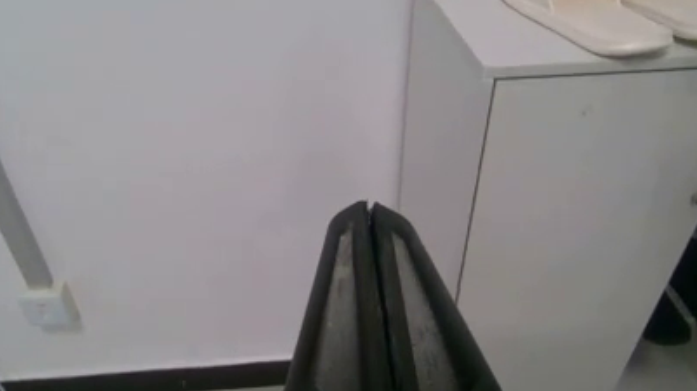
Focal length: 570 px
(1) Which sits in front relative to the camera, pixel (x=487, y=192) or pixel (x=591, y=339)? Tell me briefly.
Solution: Pixel (x=487, y=192).
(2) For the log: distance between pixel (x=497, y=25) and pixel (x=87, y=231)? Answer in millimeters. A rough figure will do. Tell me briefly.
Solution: 565 mm
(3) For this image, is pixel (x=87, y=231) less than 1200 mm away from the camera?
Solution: Yes.
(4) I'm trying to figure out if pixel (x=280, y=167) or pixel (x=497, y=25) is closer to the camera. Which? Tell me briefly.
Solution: The nearer one is pixel (x=497, y=25).
